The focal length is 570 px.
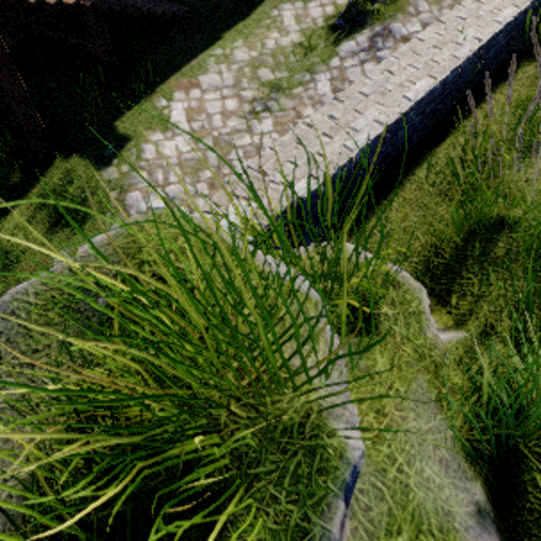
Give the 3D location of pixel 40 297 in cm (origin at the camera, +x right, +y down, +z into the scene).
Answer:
(-94, 11, 263)

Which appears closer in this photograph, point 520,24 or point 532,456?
point 532,456

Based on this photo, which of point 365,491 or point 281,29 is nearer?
point 365,491

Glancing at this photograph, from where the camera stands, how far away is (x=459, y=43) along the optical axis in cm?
472

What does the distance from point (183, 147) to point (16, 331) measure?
8.33 metres

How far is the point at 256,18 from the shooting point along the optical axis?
13041 mm

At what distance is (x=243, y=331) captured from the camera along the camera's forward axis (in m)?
2.14

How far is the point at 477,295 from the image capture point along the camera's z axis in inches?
132

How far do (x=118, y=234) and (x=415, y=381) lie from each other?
1.50 meters

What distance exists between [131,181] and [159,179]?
17.8 inches

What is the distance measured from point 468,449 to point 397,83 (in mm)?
3018

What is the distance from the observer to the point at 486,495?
7.95 ft

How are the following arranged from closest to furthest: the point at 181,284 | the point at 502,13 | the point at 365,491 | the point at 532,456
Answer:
the point at 181,284, the point at 365,491, the point at 532,456, the point at 502,13

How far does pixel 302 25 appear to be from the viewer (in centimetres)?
1269

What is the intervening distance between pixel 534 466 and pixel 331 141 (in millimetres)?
2532

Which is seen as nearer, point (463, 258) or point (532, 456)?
point (532, 456)

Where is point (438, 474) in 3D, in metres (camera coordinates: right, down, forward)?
(0.70, 0.84, 2.28)

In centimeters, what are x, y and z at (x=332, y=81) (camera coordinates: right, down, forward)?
(129, -372, 1110)

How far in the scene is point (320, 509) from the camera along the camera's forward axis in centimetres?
177

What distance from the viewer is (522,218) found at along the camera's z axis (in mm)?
3321

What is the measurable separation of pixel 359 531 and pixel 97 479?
0.88m

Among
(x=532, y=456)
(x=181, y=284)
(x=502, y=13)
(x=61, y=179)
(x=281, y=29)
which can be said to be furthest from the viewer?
(x=281, y=29)

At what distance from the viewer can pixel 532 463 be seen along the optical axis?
8.16 ft
